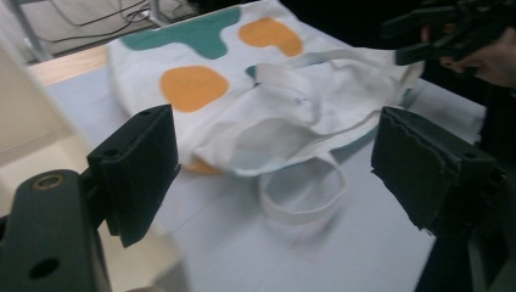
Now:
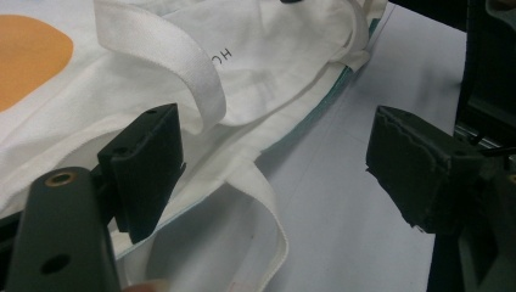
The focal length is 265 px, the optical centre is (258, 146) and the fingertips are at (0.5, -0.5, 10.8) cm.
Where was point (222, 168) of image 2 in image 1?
[310, 152]
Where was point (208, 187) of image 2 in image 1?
[305, 157]
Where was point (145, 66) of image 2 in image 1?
[272, 97]
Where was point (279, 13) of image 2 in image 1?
[345, 79]
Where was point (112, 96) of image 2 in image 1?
[255, 109]
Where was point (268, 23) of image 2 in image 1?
[338, 84]
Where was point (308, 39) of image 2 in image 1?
[362, 96]
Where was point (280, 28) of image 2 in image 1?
[345, 88]
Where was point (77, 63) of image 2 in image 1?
[229, 93]
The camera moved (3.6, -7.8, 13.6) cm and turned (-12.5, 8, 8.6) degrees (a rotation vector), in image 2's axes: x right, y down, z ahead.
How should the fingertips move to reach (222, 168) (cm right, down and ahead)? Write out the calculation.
In image 1: (310, 152)
Lens distortion: small
Without the rotation = (310, 152) rotated by (12.5, -8, -8.6) degrees = (269, 89)
Disparity in y = 89 − 168 = -79 px
Pixels from centre = 89 − 146 = -57 px
Depth = (focal length × move down − pixels from centre × move ahead) ÷ disparity = (265 × (-7.8) − (-57) × 13.6) ÷ (-79) = (-2067 − (-775.2)) ÷ (-79) = -1291.8 ÷ (-79) = 16.4 cm
Right of the camera = (x − centre x) × depth ÷ focal length = (222 − 258) × 16.4 ÷ 265 = -2.2 cm
Down from the camera = (y − centre y) × depth ÷ focal length = (168 − 146) × 16.4 ÷ 265 = 1.4 cm
Offset = (right, down, depth) − fingertips = (-2.2, 1.4, 16.4) − (0.5, -0.5, 10.8) = (-2.7, 1.9, 5.6) cm
Would closing now pinch that exact spot? no
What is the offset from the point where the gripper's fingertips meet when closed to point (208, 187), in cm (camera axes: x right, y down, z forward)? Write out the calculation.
In image 1: (305, 157)
Lens distortion: small
Without the rotation = (305, 157) rotated by (12.5, -8, -8.6) degrees = (265, 95)
Disparity in y = 95 − 187 = -92 px
Pixels from centre = 95 − 146 = -51 px
Depth = (focal length × move down − pixels from centre × move ahead) ÷ disparity = (265 × (-7.8) − (-51) × 13.6) ÷ (-92) = (-2067 − (-693.6)) ÷ (-92) = -1373.4 ÷ (-92) = 14.9 cm
Right of the camera = (x − centre x) × depth ÷ focal length = (208 − 258) × 14.9 ÷ 265 = -2.8 cm
Down from the camera = (y − centre y) × depth ÷ focal length = (187 − 146) × 14.9 ÷ 265 = 2.3 cm
Offset = (right, down, depth) − fingertips = (-2.8, 2.3, 14.9) − (0.5, -0.5, 10.8) = (-3.3, 2.8, 4.1) cm
Would closing now pinch that exact spot? no
